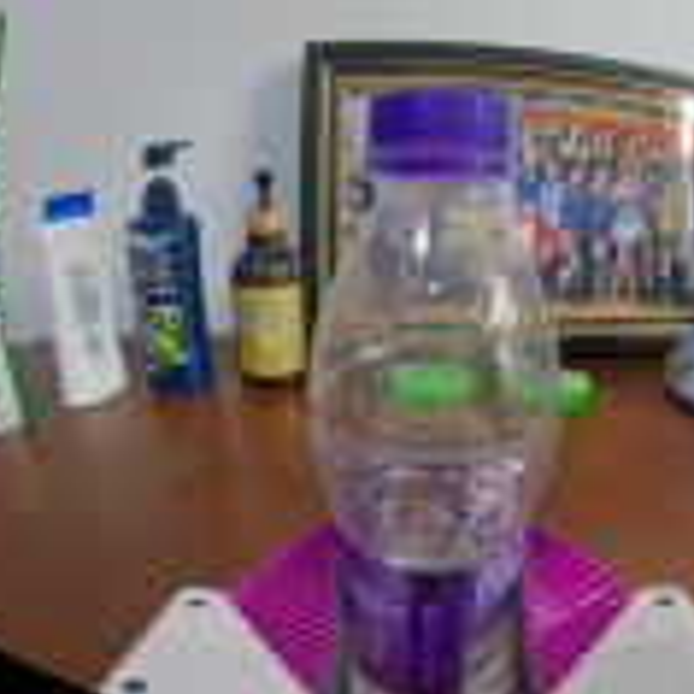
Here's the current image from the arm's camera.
Of the two, the brown wooden table at x=126, y=520 and the white bottle at x=79, y=297, which is closest to the camera?
Answer: the brown wooden table
For this image, determine the depth of the point at x=620, y=161. Report lengths in cm.
Answer: 50.0 cm
How far apart, point to point, are the blue pump bottle at x=167, y=279 and the brown wooden table at x=126, y=520, in cm?
Answer: 23.0 cm
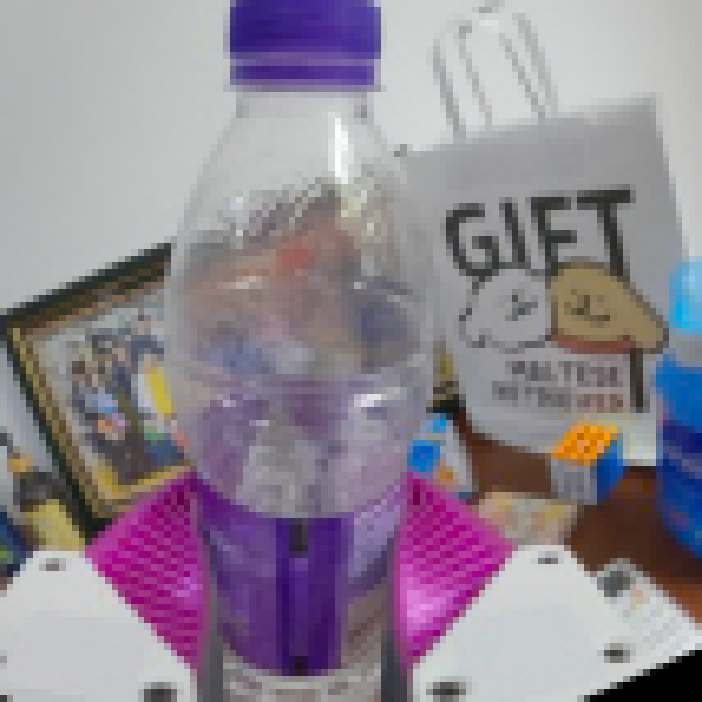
Of the two, the point at x=29, y=475 and the point at x=619, y=508, which is closest to the camera?
Answer: the point at x=619, y=508
For this image, determine the depth of the point at x=475, y=55. Report lengths in cm.
Answer: 68.8 cm
How far apart, point to point, are the point at x=619, y=508 and the point at x=475, y=55, in cm?
Answer: 58.9 cm
